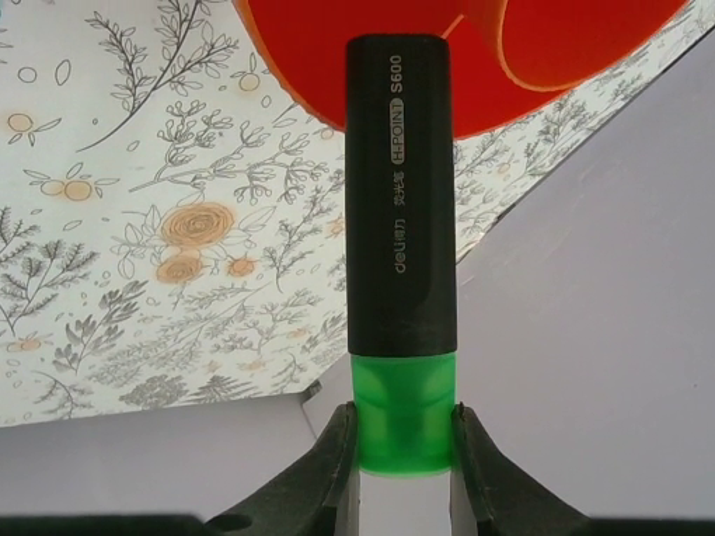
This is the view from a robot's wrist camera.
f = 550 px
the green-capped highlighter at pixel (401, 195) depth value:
12.5 cm
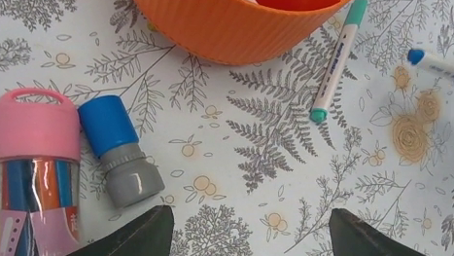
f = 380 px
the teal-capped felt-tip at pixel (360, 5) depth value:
32.7 cm
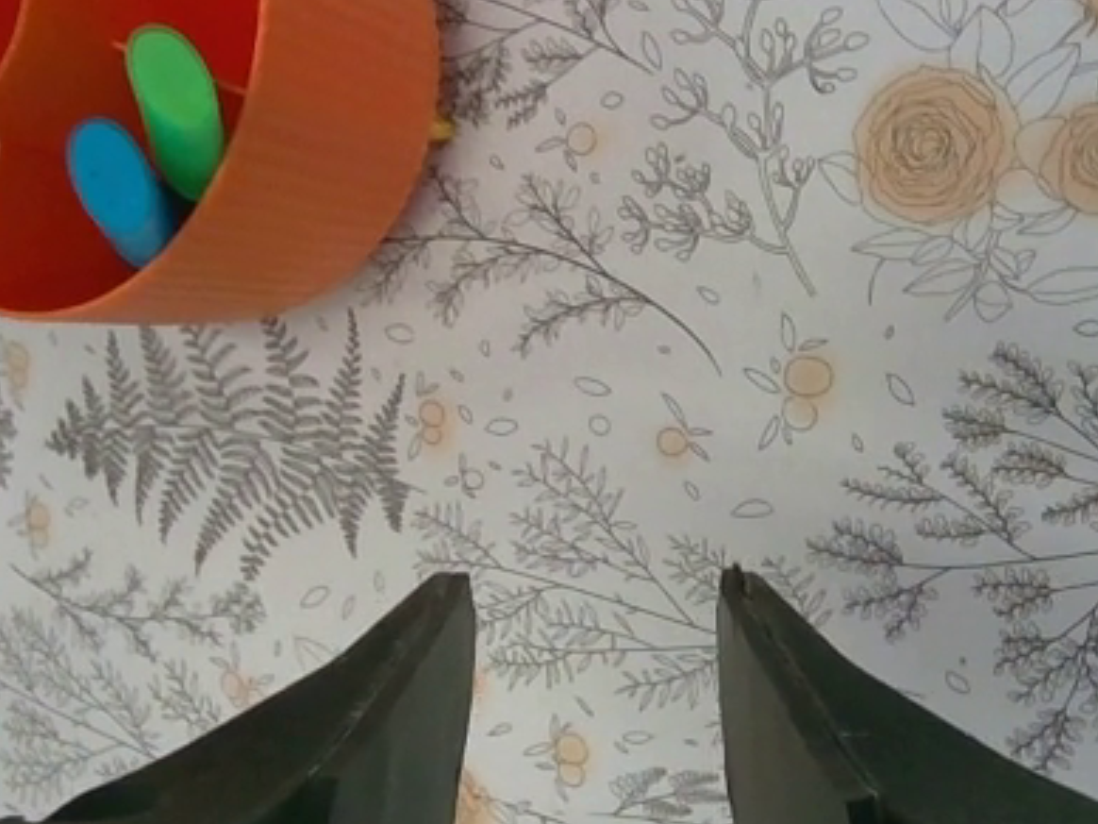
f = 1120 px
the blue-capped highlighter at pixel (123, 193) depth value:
23.5 cm
